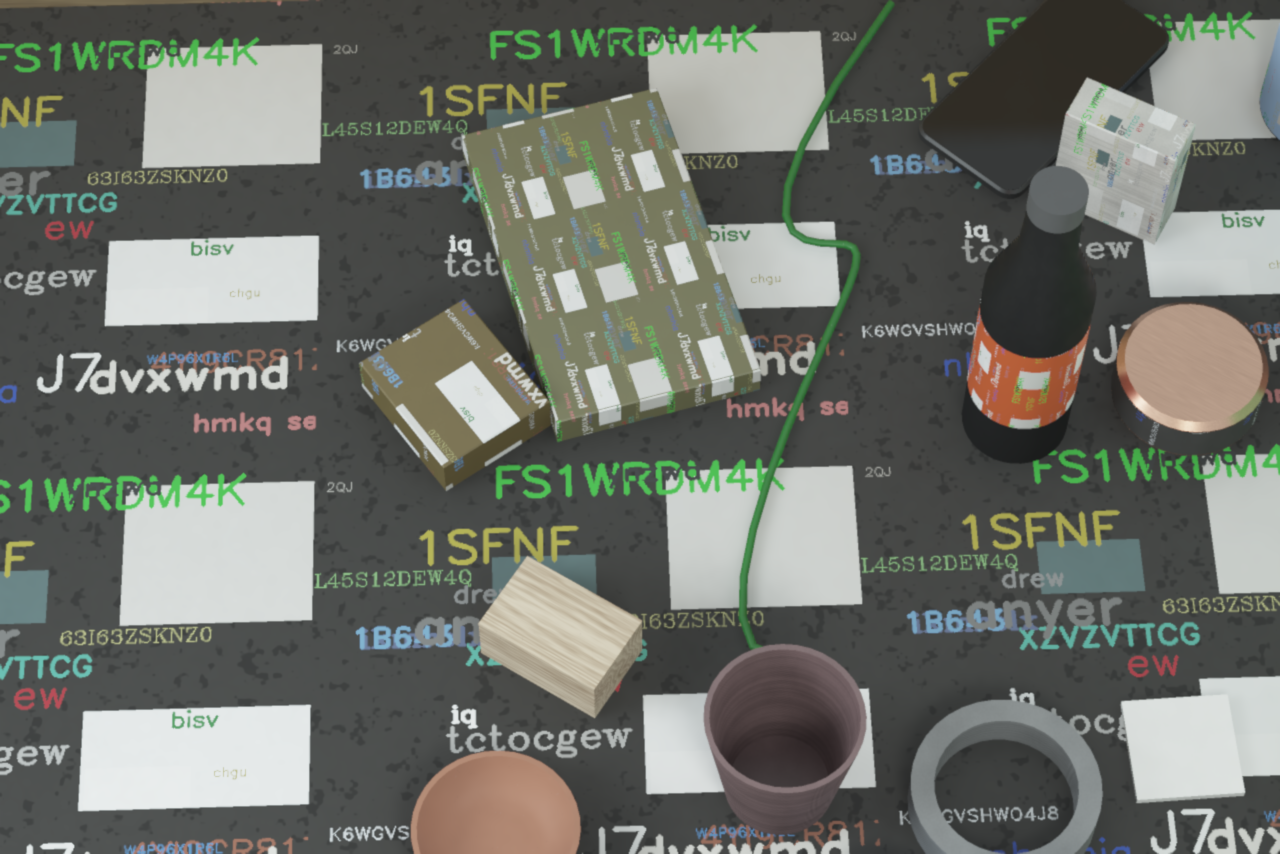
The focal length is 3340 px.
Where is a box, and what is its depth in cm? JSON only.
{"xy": [610, 264], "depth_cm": 191.5}
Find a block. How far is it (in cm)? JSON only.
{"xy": [561, 636], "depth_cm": 178.3}
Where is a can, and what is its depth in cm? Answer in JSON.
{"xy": [1189, 378], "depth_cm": 186.4}
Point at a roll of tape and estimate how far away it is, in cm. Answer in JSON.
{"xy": [1012, 728], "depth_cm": 177.9}
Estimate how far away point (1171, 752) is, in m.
1.784
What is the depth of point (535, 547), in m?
1.850
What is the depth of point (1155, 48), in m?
2.009
